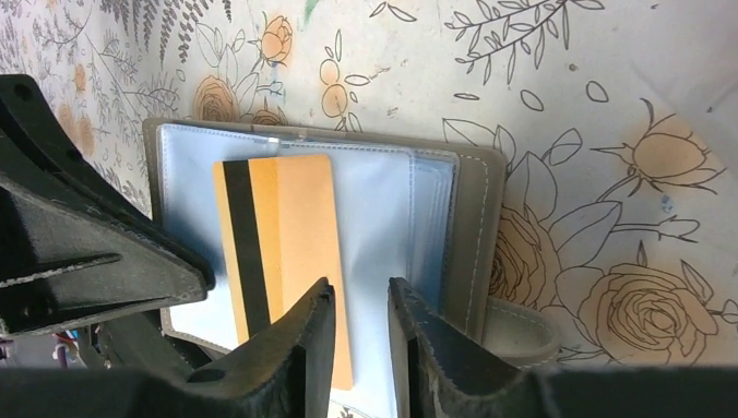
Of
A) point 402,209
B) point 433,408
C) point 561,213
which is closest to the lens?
point 433,408

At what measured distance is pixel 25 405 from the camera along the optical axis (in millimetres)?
31

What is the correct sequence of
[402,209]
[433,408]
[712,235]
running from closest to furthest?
[433,408] < [712,235] < [402,209]

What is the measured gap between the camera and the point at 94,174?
19.8 cm

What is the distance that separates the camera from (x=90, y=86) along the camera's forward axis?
1.037ft

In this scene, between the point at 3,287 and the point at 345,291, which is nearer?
the point at 345,291

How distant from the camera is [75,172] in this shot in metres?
0.192

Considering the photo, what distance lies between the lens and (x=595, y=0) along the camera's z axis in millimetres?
108

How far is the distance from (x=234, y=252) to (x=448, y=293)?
0.086 m

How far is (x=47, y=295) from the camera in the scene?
0.615 ft

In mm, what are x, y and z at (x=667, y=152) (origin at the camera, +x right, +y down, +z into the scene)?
(64, -12, 102)

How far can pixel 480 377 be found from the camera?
72 millimetres

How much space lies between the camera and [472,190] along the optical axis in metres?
0.130

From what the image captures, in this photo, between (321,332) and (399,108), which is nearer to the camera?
(321,332)

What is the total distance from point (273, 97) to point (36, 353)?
0.576 m

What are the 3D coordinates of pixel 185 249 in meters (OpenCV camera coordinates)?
(-0.075, 0.016, 0.190)

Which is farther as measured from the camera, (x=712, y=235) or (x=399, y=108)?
(x=399, y=108)

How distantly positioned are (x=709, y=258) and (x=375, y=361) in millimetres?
98

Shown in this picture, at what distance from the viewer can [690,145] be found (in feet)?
0.325

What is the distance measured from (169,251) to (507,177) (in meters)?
0.131

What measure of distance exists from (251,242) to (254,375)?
0.345ft

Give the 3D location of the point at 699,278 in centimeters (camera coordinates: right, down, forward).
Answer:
(7.1, 1.5, 10.1)

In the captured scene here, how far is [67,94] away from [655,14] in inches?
14.94
